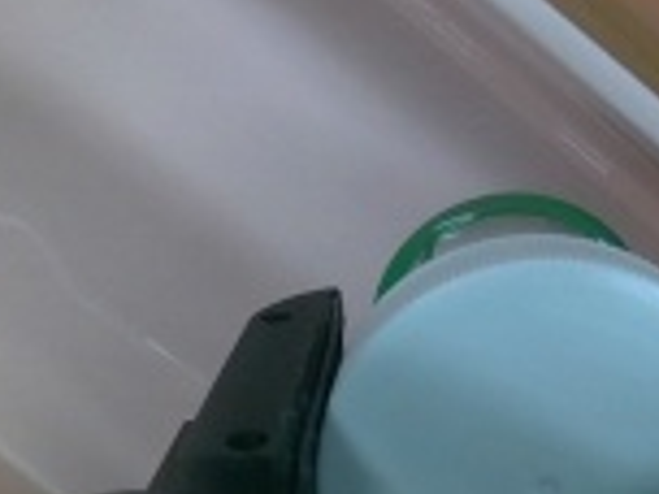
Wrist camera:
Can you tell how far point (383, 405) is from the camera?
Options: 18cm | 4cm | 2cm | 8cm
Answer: 8cm
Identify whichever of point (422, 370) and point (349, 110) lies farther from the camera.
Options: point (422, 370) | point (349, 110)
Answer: point (349, 110)
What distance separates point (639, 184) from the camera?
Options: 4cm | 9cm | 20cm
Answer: 20cm
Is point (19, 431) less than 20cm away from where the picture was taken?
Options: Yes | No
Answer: No
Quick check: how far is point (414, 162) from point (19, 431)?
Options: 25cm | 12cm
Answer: 12cm
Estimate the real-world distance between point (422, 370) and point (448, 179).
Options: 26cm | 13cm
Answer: 13cm
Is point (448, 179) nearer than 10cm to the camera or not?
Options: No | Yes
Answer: No
